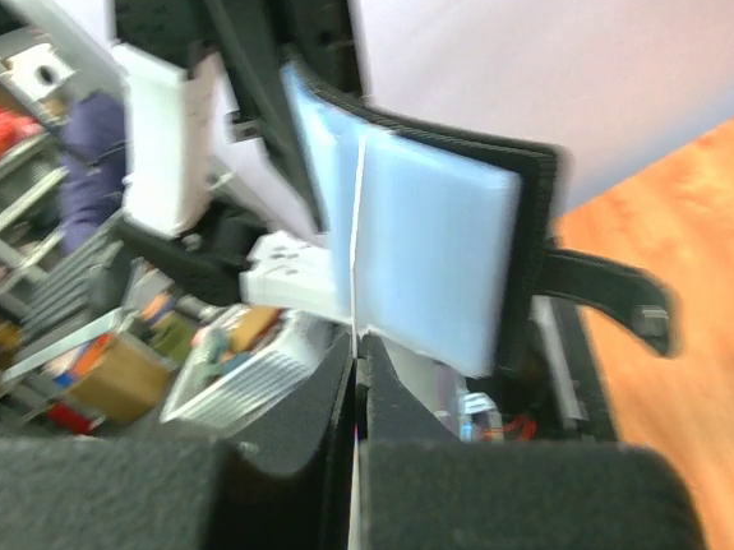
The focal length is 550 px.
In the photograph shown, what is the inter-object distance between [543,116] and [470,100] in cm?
9.7

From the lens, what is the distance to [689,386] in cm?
45.7

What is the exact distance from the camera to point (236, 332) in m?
1.055

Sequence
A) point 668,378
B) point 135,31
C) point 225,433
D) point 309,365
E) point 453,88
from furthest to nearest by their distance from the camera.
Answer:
point 225,433
point 309,365
point 453,88
point 668,378
point 135,31

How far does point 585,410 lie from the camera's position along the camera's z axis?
0.522m

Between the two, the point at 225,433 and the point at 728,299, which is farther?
the point at 225,433

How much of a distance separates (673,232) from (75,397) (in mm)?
4156

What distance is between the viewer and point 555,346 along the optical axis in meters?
0.602

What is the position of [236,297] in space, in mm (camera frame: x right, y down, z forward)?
(-122, 22, 520)

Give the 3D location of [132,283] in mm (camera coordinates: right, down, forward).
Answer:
(-258, 10, 610)

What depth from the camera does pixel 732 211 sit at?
1.804 ft

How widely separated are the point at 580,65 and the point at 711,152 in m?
0.186

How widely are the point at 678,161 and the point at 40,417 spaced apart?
15.847ft

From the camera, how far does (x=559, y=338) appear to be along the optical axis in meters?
0.607

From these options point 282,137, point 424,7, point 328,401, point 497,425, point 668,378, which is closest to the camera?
point 328,401

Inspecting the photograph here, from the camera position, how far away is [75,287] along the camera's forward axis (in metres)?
0.702

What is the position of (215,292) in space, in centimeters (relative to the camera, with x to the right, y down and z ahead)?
(-14.3, 1.7, 52.2)

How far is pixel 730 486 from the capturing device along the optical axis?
1.263 ft

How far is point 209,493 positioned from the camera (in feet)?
0.110

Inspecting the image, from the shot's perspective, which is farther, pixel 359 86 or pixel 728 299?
pixel 728 299

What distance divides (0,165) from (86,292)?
13.365ft

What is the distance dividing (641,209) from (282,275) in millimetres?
438

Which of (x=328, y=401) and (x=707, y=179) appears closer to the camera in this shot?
(x=328, y=401)
